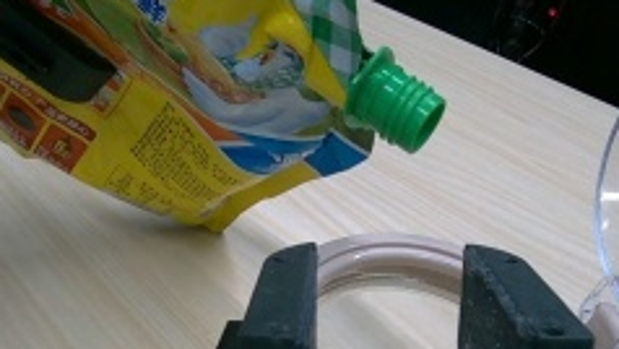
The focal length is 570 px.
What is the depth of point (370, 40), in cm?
55.8
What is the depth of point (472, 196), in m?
0.364
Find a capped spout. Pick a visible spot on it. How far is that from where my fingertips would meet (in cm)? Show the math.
Where the fingertips would meet: pixel (387, 287), depth ≈ 11.2 cm
Capped spout: pixel (391, 100), depth ≈ 17.0 cm
Ahead = object depth − fingertip depth = 17.0 − 11.2 = 5.8 cm
Right of the fingertips ≈ 0.6 cm
Down from the fingertips ≈ -5.3 cm
Straight-line distance = √(ahead² + right² + down²) = √(5.8² + 0.6² + (-5.3)²) = 7.9 cm
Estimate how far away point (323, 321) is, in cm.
26.1
